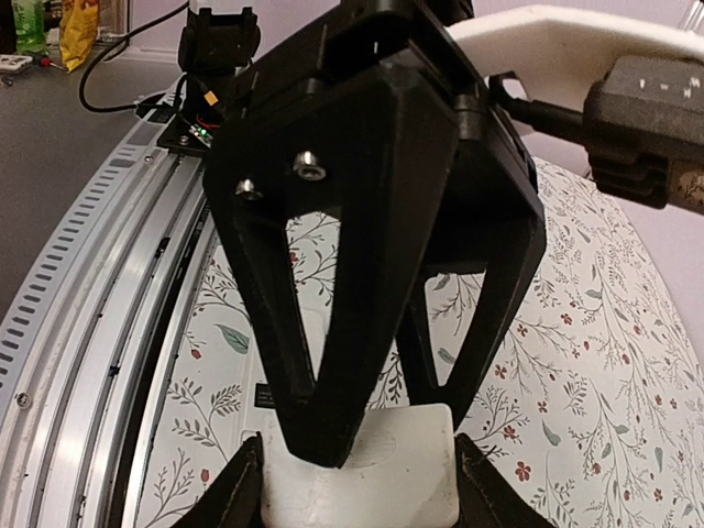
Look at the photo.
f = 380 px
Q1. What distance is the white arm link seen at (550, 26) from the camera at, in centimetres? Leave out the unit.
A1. 6.7

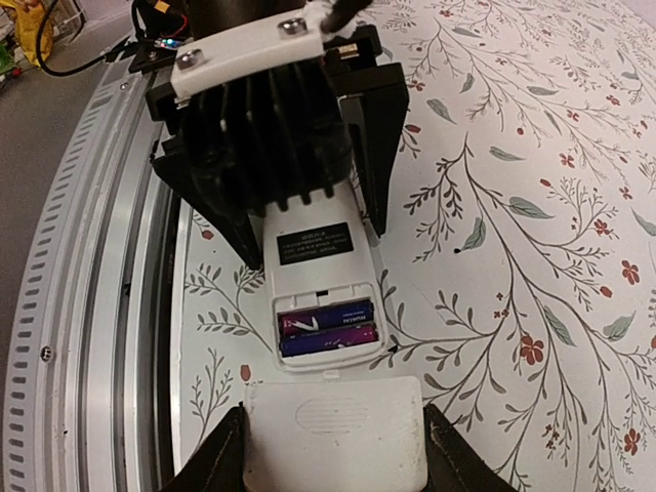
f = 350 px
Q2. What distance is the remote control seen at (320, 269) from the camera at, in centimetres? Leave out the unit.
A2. 16.9

